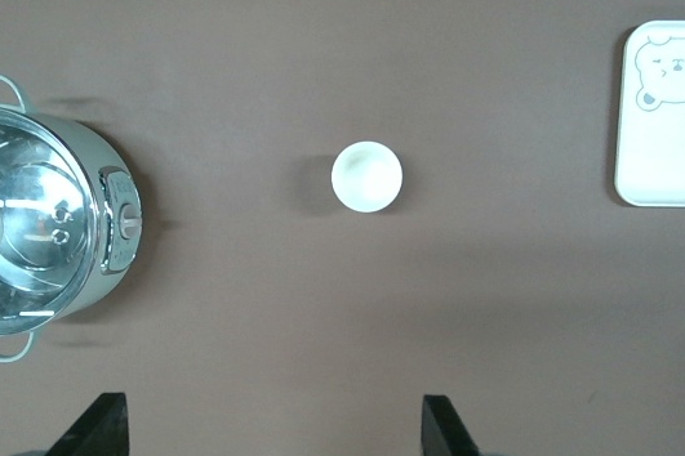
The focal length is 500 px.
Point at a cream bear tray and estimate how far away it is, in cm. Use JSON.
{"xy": [667, 95], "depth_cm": 60.4}
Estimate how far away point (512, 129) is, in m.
0.62
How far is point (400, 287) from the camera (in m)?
0.64
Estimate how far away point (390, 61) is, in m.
0.62
